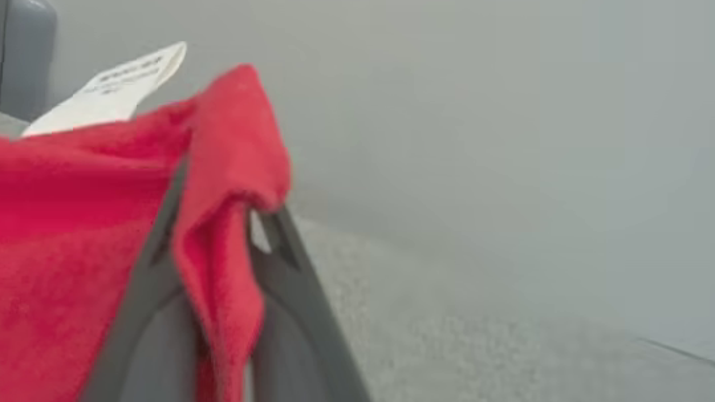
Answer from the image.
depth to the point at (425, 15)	498 mm
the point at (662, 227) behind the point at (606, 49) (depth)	138 mm
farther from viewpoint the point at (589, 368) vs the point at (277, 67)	the point at (277, 67)
